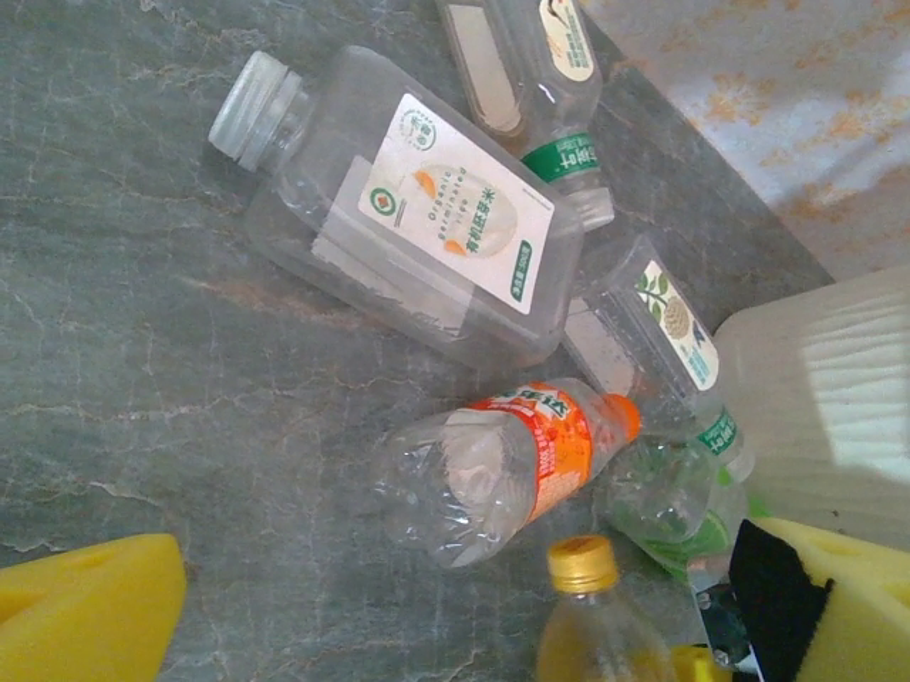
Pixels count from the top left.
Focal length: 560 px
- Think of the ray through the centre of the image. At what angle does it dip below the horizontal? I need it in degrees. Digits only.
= 53
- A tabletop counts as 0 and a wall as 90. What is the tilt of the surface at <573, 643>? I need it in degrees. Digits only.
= 78
